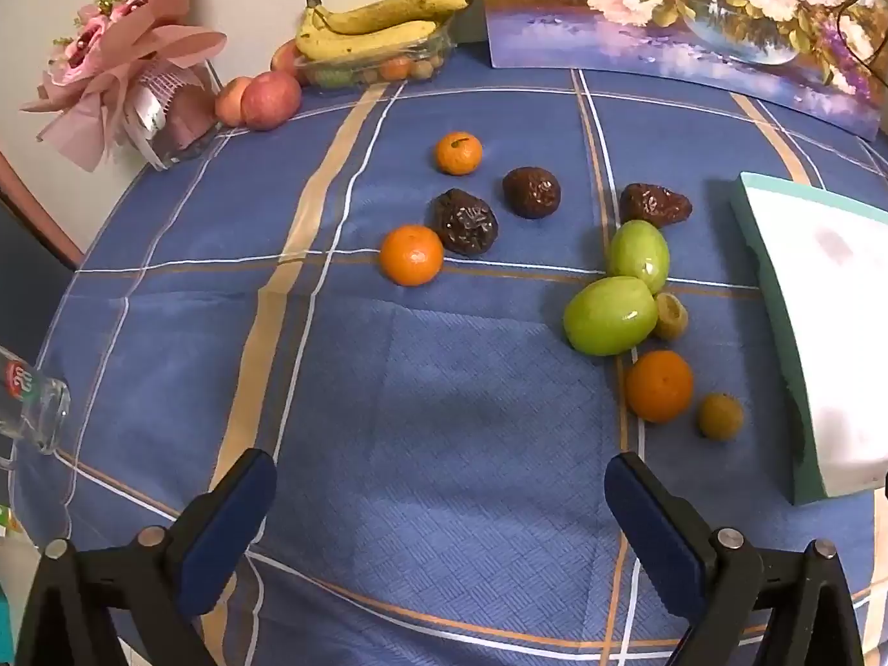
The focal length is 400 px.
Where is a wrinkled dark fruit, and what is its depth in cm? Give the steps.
Pixel: (464, 220)
Edges: (449, 250), (475, 197)
Apparent span = sqrt((475 - 449)**2 + (250 - 197)**2) = 59 px
Actual span ~ 3.7 cm
Depth = focal length * actual span / apparent span = 400 * 3.7 / 59 = 25.1 cm
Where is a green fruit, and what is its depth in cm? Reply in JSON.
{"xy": [611, 313], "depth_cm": 17.7}
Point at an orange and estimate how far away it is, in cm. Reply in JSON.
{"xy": [657, 383], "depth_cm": 16.2}
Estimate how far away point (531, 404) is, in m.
0.196
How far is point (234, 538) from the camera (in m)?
0.075
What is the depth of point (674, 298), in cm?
18.8
